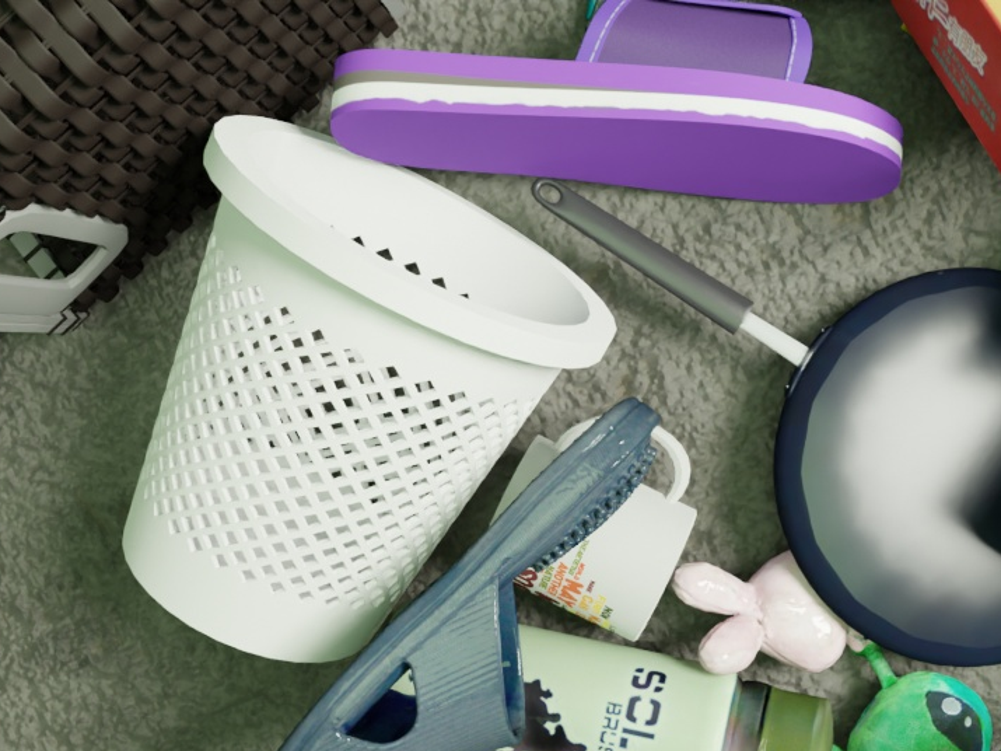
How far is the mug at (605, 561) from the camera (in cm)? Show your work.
Opposite edges: (658, 425), (566, 610)
Real size ≈ 10.5 cm
Size in the image = √((658 - 566)² + (610 - 425)²) = 207 px
Focal length ≈ 1280 px
Distance = focal length × real size / size in the image = 1280 × 10.5 / 207 = 64.9 cm
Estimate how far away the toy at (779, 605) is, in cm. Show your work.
Opposite edges: (697, 659), (865, 641)
Real size ≈ 8.6 cm
Size in the image = √((865 - 697)² + (659 - 641)²) = 169 px
Distance = focal length × real size / size in the image = 1280 × 8.6 / 169 = 65.1 cm
